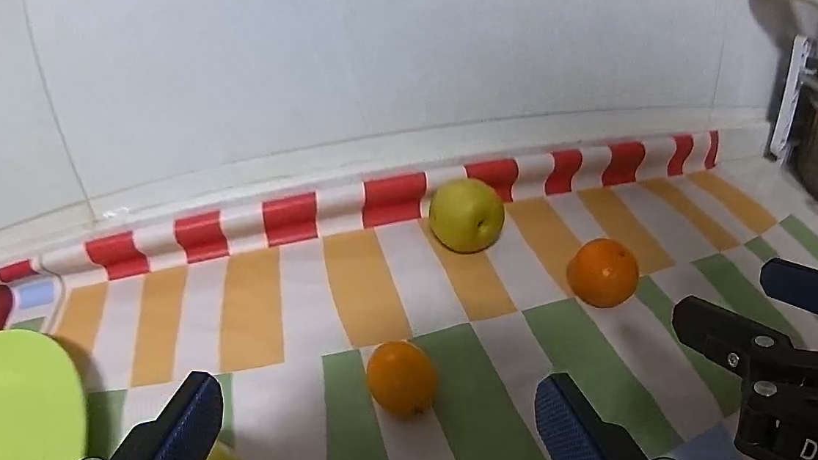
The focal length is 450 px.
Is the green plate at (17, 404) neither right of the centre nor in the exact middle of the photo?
yes
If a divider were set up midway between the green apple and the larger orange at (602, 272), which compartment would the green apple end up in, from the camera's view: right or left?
left
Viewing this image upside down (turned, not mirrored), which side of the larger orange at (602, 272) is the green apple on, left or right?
right
